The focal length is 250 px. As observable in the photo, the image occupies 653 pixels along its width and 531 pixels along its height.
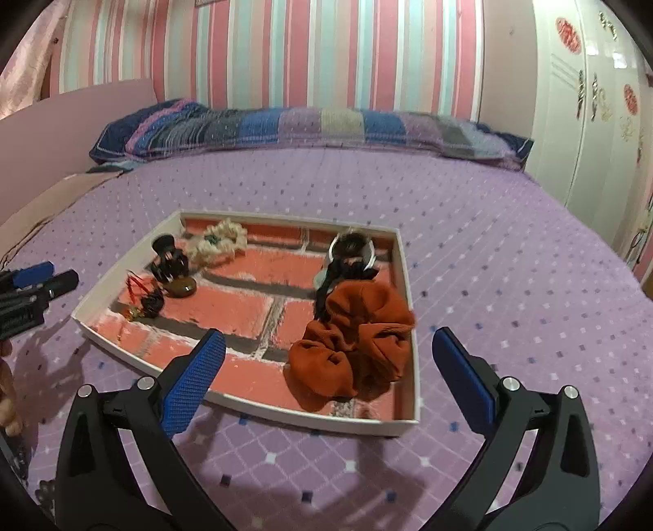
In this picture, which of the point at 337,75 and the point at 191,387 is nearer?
the point at 191,387

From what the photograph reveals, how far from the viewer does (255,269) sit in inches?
11.32

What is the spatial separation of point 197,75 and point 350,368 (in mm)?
1902

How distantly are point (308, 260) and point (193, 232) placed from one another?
0.634 ft

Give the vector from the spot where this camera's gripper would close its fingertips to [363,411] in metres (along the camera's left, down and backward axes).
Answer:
(-0.027, 0.074, -0.030)

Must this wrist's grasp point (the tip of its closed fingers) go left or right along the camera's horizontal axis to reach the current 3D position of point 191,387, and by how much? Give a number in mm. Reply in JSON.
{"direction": "left", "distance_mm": 50}

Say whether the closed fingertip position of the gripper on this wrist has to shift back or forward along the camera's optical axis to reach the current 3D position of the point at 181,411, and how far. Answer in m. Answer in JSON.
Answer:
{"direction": "back", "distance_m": 0.065}

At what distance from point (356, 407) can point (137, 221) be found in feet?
1.662

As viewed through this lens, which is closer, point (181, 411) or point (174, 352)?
point (181, 411)

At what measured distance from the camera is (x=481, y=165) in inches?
33.75

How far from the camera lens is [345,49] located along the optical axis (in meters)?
1.108

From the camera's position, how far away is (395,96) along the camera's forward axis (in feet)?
4.134

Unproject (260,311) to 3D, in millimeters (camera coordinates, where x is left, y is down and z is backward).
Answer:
(64, 50, -237)

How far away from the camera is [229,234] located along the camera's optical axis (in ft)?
1.028

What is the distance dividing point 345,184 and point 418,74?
1258mm

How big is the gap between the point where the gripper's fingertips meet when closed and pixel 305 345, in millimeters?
55

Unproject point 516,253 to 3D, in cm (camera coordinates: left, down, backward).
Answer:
(-31.4, -1.0, -32.9)

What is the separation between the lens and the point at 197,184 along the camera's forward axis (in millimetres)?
547

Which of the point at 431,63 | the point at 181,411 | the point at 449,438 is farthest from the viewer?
the point at 431,63

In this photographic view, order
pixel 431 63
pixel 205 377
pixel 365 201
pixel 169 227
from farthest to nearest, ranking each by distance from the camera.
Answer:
pixel 431 63 → pixel 365 201 → pixel 169 227 → pixel 205 377

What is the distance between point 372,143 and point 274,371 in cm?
87.9

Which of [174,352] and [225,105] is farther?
[225,105]

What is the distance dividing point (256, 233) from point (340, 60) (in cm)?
142.3

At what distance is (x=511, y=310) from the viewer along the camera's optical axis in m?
0.234

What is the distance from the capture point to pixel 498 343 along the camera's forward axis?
200 mm

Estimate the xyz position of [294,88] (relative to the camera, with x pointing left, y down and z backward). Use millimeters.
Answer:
(193, -1046, -1279)

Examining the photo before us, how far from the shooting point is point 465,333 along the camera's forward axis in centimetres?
21.6
